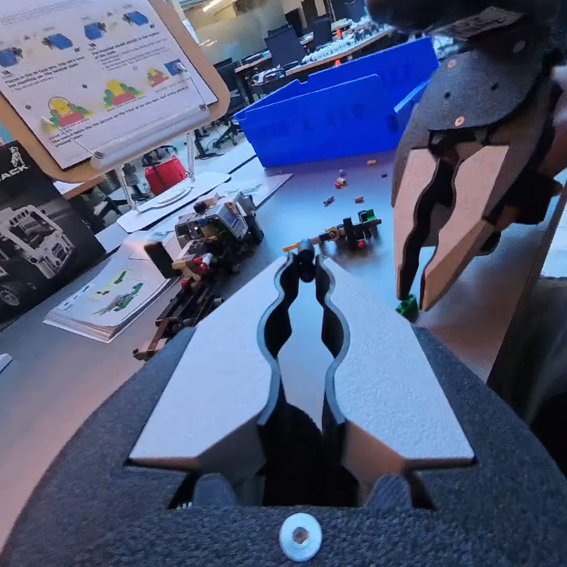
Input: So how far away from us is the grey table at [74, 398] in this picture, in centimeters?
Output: ~30.9 cm
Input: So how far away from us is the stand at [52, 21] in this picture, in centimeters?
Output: ~58.2 cm
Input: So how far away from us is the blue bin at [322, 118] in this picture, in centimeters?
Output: ~52.9 cm
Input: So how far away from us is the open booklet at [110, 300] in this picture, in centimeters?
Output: ~44.0 cm
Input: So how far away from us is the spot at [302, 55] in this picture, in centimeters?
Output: ~368.8 cm
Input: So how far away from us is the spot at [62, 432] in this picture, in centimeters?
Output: ~27.9 cm
